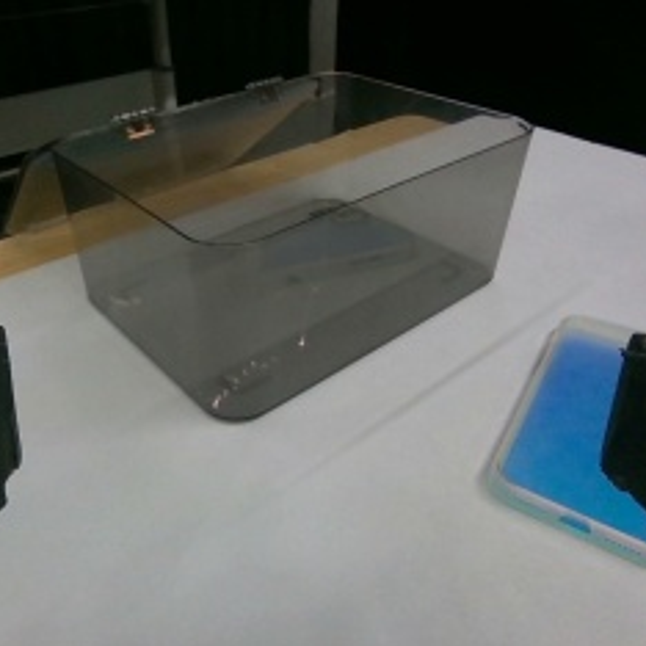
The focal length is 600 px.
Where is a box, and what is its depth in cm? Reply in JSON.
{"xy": [288, 208], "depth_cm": 47.4}
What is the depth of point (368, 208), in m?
0.271
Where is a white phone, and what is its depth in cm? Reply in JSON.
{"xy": [547, 478], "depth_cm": 25.8}
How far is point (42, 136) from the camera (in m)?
1.688
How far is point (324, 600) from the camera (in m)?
0.219
